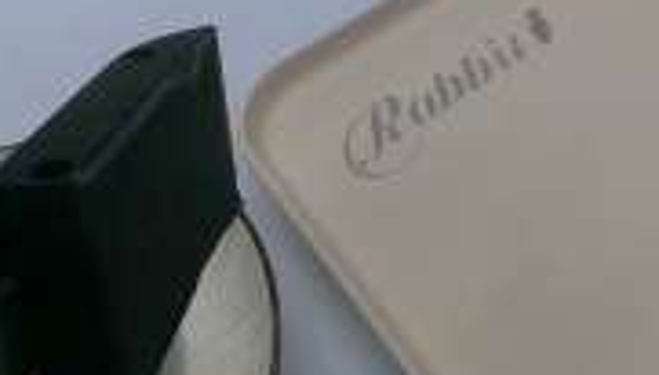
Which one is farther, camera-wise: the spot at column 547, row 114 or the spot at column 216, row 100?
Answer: The spot at column 547, row 114.
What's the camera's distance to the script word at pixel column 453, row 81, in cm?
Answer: Approx. 30.3 centimetres.
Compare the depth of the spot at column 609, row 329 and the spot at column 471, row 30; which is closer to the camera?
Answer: The spot at column 609, row 329.
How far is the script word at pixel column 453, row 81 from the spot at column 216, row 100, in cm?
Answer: Approx. 20.9 centimetres.
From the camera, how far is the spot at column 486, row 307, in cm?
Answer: Approx. 24.8 centimetres.
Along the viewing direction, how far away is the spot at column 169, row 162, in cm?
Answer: Approx. 9.3 centimetres.
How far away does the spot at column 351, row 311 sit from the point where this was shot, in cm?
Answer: Approx. 26.3 centimetres.
